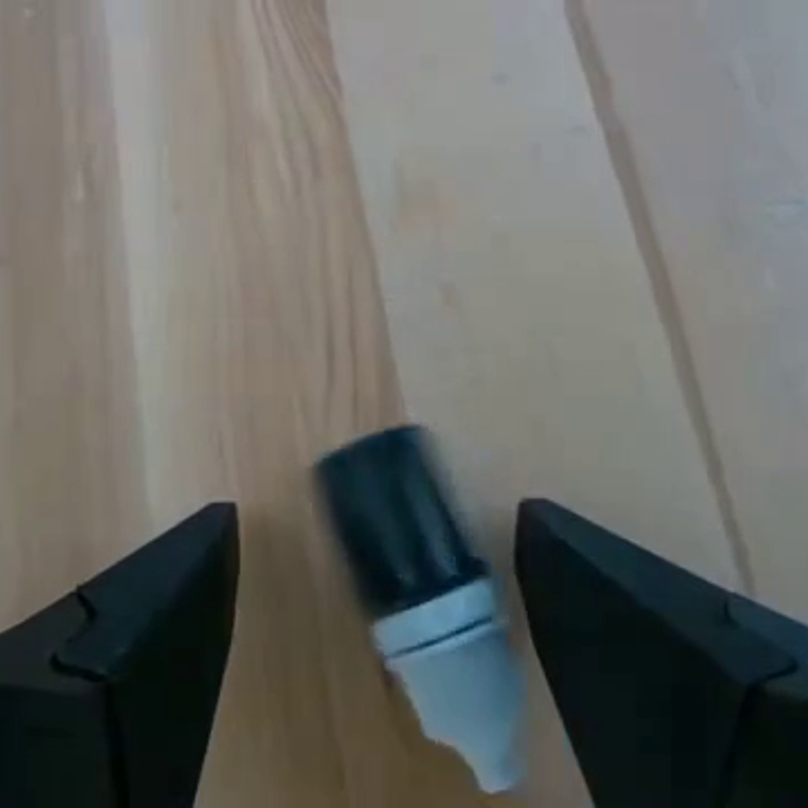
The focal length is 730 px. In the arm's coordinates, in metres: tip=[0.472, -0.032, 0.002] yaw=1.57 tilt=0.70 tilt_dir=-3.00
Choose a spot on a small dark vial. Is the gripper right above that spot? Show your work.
Small dark vial: at (414, 564)
Spot straight below the gripper: (383, 538)
Error right in the image ≈ 0.004 m
Error up in the image ≈ -0.005 m
Image right, in the arm's axes = (cos(yaw), sin(yaw)) = (cos(1.57), sin(1.57)) = (0.001, 1.000)
Image up, in the arm's axes = (-sin(yaw), cos(yaw)) = (-1.000, 0.001)
Move = error right · image right + error up · image up = 0.004 · (0.001, 1.000) + (-0.005) · (-1.000, 0.001) = (0.005, 0.004) m
New position = tip + move = (0.472, -0.032) + (0.005, 0.004) = (0.477, -0.028) m
Distance to move = √(0.005² + 0.004²) = 0.006 m
Lined up (within 0.02 m)? 0.006 < 0.02, so yes
